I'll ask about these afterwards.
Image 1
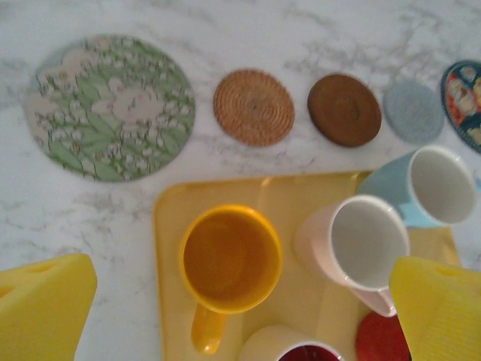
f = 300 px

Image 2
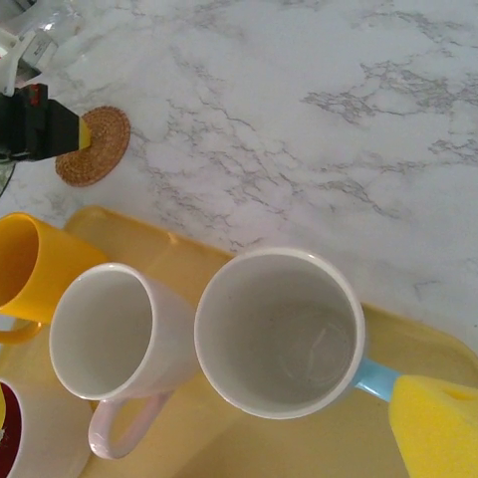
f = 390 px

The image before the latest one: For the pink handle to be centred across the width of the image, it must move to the left.
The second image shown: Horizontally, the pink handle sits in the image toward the left.
